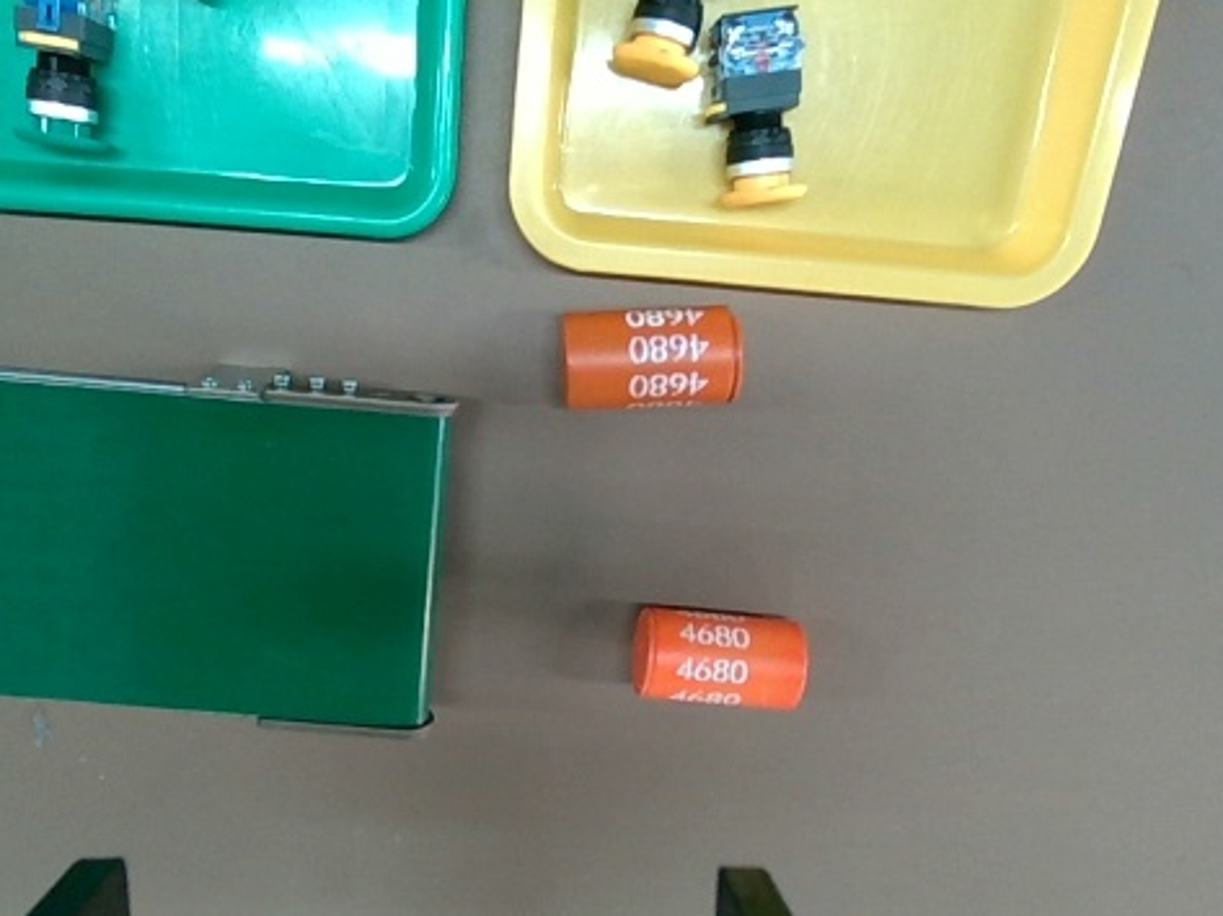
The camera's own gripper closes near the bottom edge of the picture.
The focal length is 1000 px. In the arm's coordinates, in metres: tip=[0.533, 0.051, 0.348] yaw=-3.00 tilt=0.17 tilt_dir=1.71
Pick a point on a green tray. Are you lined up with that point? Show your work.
Green tray: pixel (293, 102)
Where the gripper would land: (468, 449)
Gap right in the picture: about -0.076 m
Gap up in the picture: about 0.163 m
Picture right, in the arm's axes = (cos(yaw), sin(yaw)) = (cos(-3.00), sin(-3.00)) = (-0.990, -0.141)
Picture up, in the arm's axes = (-sin(yaw), cos(yaw)) = (0.141, -0.990)
Move = gap right * picture right + gap up * picture up = -0.076 * (-0.990, -0.141) + 0.163 * (0.141, -0.990) = (0.098, -0.151) m
Goal = tip + move = (0.533, 0.051) + (0.098, -0.151) = (0.631, -0.100) m
Length of the move = sqrt(0.098^2 + (-0.151)^2) = 0.180 m
Lined up (within 0.02 m)? 0.180 >= 0.02, so no
